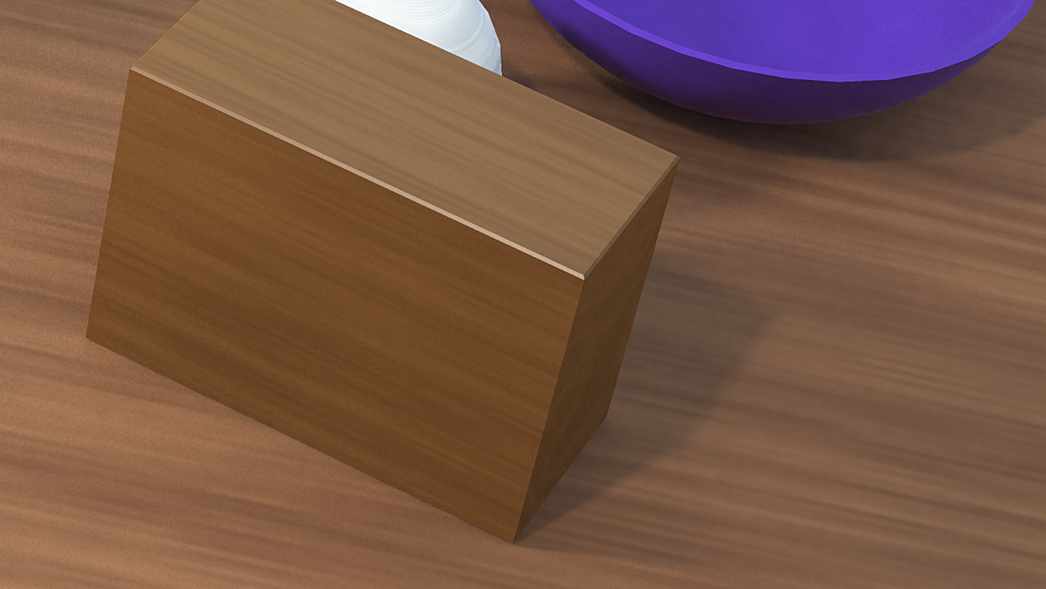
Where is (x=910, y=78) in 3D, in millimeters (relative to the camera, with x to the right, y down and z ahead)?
(101, -56, 1015)

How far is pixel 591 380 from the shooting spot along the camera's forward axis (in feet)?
3.03

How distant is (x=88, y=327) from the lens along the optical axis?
94.3 centimetres

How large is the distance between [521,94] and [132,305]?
0.11 meters

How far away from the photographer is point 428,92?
2.969 ft

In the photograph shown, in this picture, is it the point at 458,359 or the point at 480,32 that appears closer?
the point at 458,359

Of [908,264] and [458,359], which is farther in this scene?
[908,264]

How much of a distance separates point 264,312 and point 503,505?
0.07 meters

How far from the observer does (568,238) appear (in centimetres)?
87.5

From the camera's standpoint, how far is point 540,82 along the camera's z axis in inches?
41.60

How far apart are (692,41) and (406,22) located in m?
0.13

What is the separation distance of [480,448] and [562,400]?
0.076ft

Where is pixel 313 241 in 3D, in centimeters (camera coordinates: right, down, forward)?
(-4.8, -1.2, 89.5)

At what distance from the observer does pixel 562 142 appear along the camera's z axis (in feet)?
2.96

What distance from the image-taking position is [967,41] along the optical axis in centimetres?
106.5

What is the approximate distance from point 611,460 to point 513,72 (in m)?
0.15

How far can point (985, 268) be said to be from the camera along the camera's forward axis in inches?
40.69

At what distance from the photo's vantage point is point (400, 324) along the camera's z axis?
89.8 centimetres

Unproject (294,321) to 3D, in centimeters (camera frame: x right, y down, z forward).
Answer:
(-5.3, 0.6, 91.2)

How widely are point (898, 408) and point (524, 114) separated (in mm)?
141
